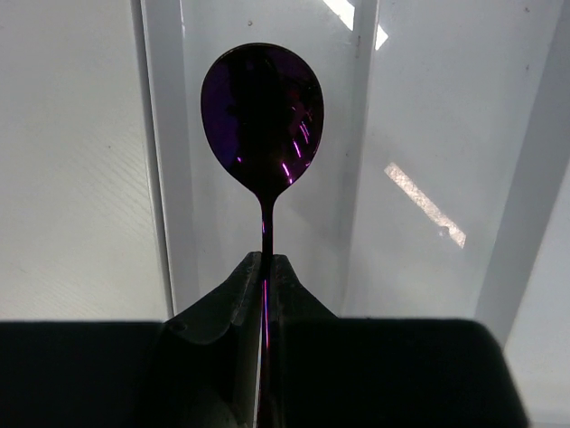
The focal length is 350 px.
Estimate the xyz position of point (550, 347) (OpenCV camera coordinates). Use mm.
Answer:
(155, 78, 204)

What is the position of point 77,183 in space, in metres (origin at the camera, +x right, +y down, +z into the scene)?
(-0.112, -0.017, 0.189)

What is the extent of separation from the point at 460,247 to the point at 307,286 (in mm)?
83

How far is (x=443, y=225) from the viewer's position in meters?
0.180

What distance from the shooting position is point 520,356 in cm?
20.7

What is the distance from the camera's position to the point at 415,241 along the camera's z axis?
0.184 m

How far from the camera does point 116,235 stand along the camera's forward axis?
0.199 meters

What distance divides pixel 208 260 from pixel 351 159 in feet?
0.309

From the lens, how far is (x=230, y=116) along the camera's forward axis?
126 mm

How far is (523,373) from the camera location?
21.2cm

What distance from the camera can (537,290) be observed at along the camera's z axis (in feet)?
0.626

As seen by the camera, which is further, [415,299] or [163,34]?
[415,299]

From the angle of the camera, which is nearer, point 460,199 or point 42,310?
point 460,199

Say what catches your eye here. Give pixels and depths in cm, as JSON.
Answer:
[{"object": "purple spoon", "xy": [262, 112], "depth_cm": 12.6}, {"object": "white tray", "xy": [174, 179], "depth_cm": 18.2}]

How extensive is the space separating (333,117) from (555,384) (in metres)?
0.212

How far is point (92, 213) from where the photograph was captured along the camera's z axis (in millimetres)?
194

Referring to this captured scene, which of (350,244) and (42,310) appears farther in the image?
(42,310)
